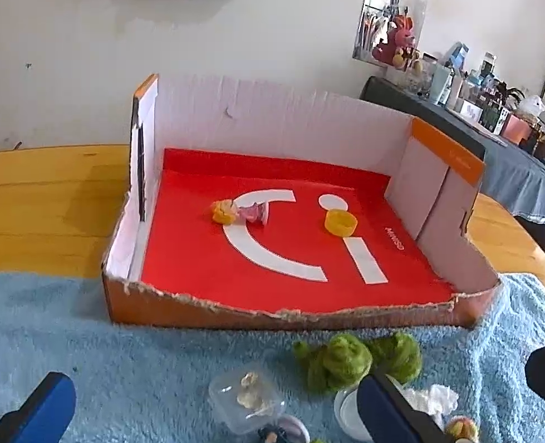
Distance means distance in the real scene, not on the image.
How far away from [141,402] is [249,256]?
13.7cm

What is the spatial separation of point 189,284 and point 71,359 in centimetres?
9.2

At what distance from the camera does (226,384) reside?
0.161 meters

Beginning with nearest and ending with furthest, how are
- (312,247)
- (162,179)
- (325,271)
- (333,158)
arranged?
1. (325,271)
2. (312,247)
3. (162,179)
4. (333,158)

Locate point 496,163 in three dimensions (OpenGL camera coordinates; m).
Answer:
(0.643, 0.190, -0.815)

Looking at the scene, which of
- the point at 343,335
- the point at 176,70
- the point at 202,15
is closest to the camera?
the point at 343,335

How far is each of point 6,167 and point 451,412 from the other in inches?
19.99

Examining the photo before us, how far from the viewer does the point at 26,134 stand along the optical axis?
1065 mm

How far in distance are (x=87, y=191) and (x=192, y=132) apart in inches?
4.77

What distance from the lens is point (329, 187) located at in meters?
0.381

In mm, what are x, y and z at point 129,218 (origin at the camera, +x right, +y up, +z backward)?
(-98, 4, -222)

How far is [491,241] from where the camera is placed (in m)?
0.413

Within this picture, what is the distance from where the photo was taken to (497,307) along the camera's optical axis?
255 millimetres

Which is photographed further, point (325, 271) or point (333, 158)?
point (333, 158)

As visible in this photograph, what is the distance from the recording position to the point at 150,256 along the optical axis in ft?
0.774

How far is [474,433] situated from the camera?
14.7cm

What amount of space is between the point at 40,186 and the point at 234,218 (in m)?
0.215

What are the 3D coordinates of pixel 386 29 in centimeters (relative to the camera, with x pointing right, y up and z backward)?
(49.2, 80.2, -120.1)

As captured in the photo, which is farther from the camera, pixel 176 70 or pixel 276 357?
pixel 176 70

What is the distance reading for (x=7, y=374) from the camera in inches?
5.26

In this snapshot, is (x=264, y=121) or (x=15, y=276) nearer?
(x=15, y=276)

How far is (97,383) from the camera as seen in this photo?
0.150 m

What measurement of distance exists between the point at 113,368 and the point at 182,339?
44mm
